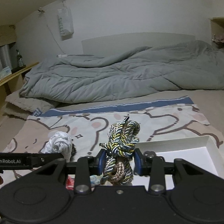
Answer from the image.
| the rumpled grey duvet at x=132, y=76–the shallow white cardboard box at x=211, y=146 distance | 62.9 cm |
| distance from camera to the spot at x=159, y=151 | 37.5 cm |
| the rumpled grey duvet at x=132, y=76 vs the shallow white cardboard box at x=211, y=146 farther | the rumpled grey duvet |
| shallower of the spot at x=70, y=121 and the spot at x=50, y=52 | the spot at x=70, y=121 |
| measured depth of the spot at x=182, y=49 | 87.6 cm |
